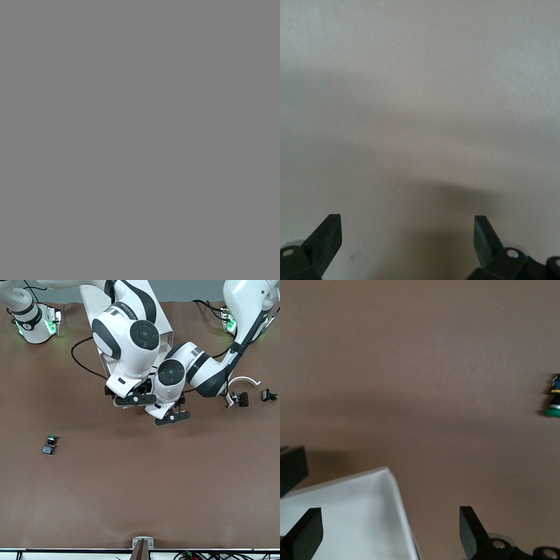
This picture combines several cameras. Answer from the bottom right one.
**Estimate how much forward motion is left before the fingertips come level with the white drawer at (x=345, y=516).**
8.4 centimeters

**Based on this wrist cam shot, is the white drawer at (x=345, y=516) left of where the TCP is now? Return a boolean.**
true

